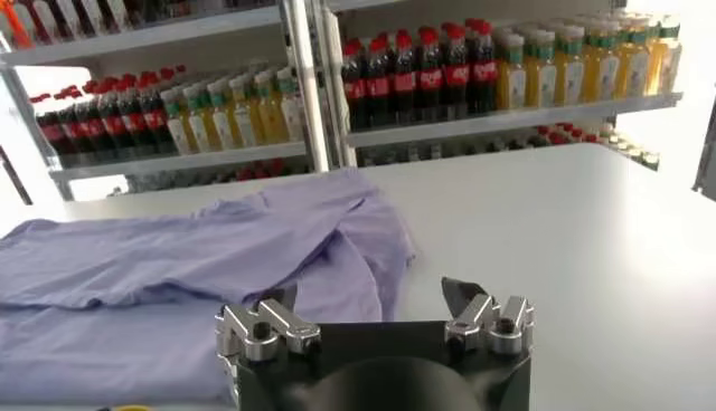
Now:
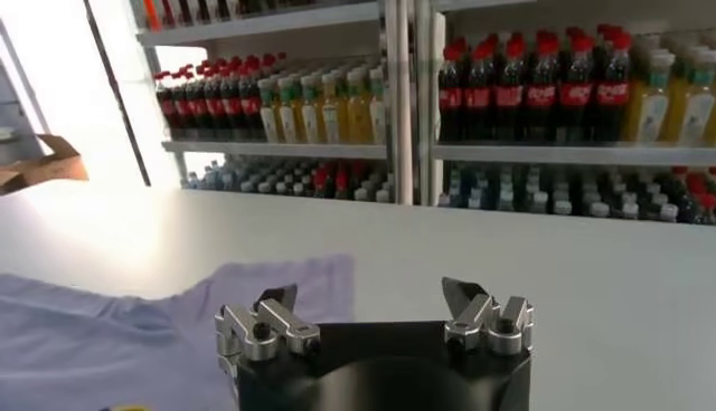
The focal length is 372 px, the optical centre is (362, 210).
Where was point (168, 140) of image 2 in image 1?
[57, 168]
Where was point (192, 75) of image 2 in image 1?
[80, 94]
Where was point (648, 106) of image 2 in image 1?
[512, 79]
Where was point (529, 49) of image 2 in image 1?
[415, 43]
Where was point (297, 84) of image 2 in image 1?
[203, 92]
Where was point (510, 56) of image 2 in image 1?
[401, 47]
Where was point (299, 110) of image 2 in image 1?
[209, 117]
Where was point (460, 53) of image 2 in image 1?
[357, 49]
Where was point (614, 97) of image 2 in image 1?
[487, 74]
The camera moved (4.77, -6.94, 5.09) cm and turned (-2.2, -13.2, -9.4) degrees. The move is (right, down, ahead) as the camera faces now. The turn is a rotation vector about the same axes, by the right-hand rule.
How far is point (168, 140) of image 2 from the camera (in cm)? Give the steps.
In image 1: (57, 168)
Lens distortion: small
Corrected for the turn = (57, 168) rotated by (2.2, 13.2, 9.4) degrees = (188, 124)
Shift in x = 188 - 168 = 20 px
Pixels from centre = 188 - 362 = -174 px
Depth = (focal length * move right - pixels from centre * move ahead) / shift = (372 * 4.77 - (-174) * 5.09) / 20 = (1774.44 - (-885.66)) / 20 = 2660.1 / 20 = 133.0 cm
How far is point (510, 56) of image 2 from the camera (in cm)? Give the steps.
In image 1: (401, 47)
Lens distortion: small
Corrected for the turn = (401, 47) rotated by (2.2, 13.2, 9.4) degrees = (523, 36)
Shift in y = 36 - 56 = -20 px
Pixels from centre = 36 - 210 = -174 px
Depth = (focal length * move down - pixels from centre * move ahead) / shift = (372 * (-6.94) - (-174) * 5.09) / (-20) = (-2581.68 - (-885.66)) / (-20) = -1696.02 / (-20) = 84.8 cm
